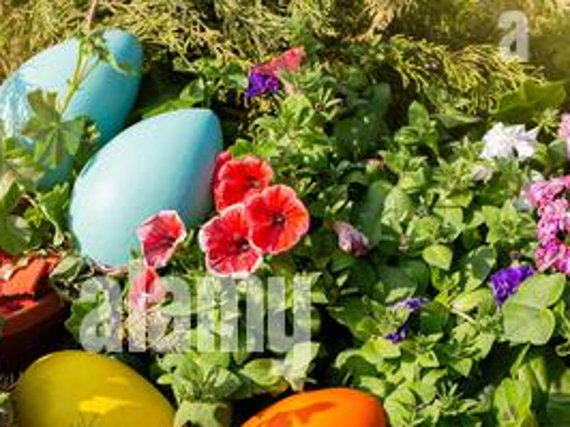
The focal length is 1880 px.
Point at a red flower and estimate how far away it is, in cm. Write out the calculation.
Location: (230, 245)
Endpoints: (223, 211), (236, 277)
Span in the image = √((236 - 223)² + (277 - 211)²) = 67 px
True span ≈ 5.3 cm
Depth = focal length · true span / span in the image = 1880 · 5.3 / 67 = 148.7 cm
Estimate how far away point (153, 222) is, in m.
1.486
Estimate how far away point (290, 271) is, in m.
1.492
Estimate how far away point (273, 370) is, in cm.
147.8
